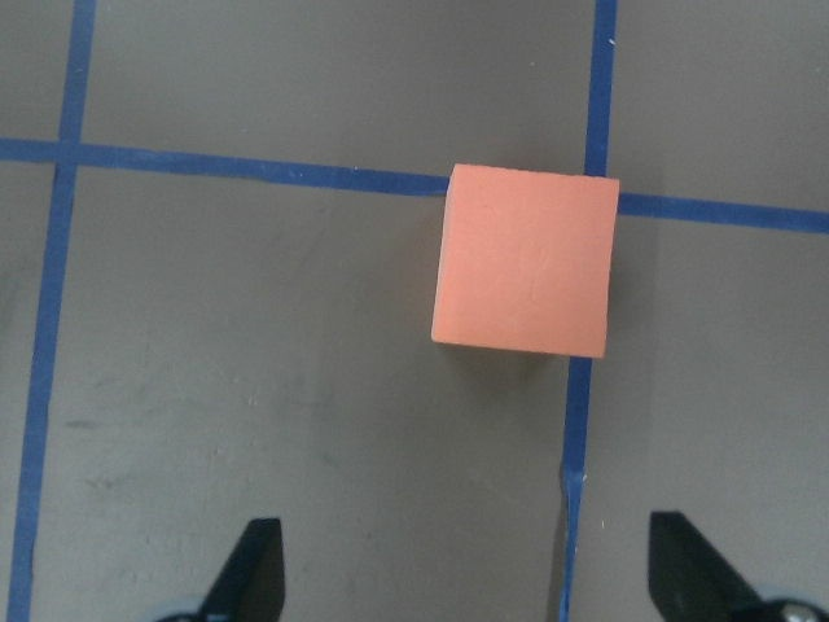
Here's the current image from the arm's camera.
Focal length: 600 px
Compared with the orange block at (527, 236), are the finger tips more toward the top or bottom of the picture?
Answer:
Bottom.
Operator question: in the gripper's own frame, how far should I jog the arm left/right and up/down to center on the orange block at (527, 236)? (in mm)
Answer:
Right by 26 millimetres, then up by 79 millimetres.
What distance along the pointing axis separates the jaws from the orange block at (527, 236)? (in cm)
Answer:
5.8 centimetres.
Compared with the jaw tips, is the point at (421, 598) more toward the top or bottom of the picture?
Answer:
Bottom.
